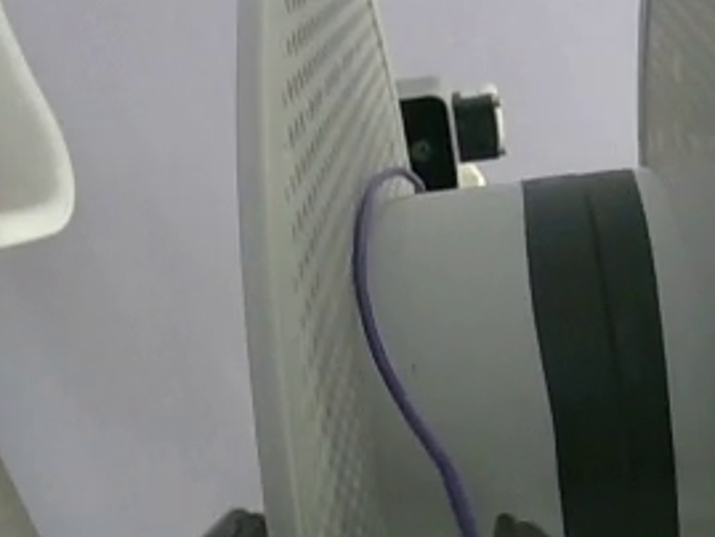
how far away is the spot at x=237, y=320 from the camera in this shot
[centimeters] No need to be exact. Digits only. 83
How much distance lies between the spot at x=57, y=466 and the spot at x=136, y=333, point to point (centimeters)? No need to be exact. Digits only. 13
distance camera the spot at x=203, y=174
[centimeters] No need to be exact. Digits only. 81
From this vantage point, how far off is the spot at x=136, y=333 (centimeters)? No need to be exact. Digits only. 83
What's the range from the camera to the spot at x=176, y=110 (centimeters)? No need to be exact. Digits only. 81
Camera-to-spot at x=94, y=51 range (centimeters)? No need to be exact. Digits only. 81
Give me the range from the camera to the spot at x=543, y=118. [centimeters] No need to be exact. Digits only. 79
